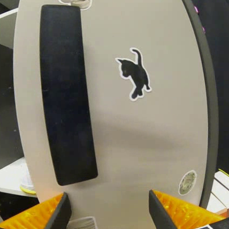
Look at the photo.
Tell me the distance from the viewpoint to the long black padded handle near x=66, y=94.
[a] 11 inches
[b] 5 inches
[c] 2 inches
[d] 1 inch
b
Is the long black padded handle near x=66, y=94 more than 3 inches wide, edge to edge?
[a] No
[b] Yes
a
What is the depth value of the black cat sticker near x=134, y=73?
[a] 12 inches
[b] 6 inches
b
